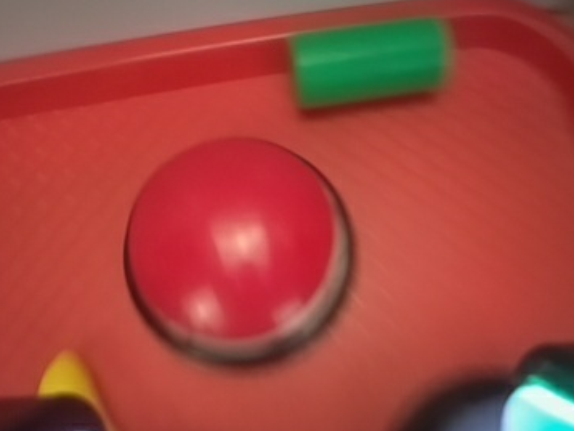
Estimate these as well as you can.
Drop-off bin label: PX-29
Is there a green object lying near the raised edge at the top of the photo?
Yes, a green object lies near that raised edge.

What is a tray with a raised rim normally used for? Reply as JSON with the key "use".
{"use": "holding or carrying items"}

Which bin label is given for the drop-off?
Bin PX-29

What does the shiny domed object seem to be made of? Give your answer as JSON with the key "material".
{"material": "plastic"}

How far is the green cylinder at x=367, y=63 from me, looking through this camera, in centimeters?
It's 20.4 centimetres away.

